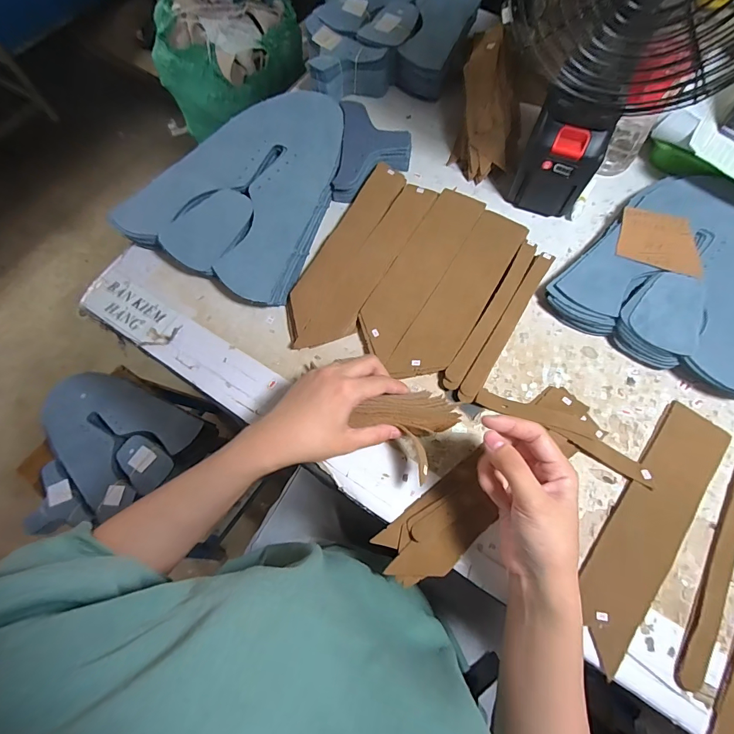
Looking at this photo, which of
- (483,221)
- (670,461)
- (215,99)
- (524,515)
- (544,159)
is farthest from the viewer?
(215,99)

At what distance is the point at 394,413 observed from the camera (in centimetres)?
34.8

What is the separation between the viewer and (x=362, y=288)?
0.42m

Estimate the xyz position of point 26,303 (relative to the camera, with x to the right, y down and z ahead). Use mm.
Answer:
(-1318, -246, 1475)

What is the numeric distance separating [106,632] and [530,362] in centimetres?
39.1

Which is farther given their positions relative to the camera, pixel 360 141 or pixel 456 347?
pixel 360 141

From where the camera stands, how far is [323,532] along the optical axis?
1.702 feet

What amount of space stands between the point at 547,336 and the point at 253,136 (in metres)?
0.43

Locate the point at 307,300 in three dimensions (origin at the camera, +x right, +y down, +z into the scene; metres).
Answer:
(-0.064, -0.071, 0.408)

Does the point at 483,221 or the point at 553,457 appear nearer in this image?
the point at 553,457

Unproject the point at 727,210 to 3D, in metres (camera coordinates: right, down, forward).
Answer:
(0.406, -0.176, 0.429)

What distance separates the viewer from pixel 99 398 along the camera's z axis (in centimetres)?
72.0

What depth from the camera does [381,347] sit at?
392 mm

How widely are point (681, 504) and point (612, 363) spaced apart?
0.14 meters

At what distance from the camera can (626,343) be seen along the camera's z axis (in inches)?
15.22

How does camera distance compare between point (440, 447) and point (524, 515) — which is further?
point (440, 447)

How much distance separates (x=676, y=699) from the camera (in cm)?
29.9

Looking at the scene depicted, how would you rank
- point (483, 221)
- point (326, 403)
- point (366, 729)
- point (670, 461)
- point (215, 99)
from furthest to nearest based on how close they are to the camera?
point (215, 99) → point (483, 221) → point (670, 461) → point (326, 403) → point (366, 729)

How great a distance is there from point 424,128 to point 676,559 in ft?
1.83

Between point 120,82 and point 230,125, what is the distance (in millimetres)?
1748

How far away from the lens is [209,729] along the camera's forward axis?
15.3cm

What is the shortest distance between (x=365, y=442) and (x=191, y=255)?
0.938ft

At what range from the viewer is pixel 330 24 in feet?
1.68
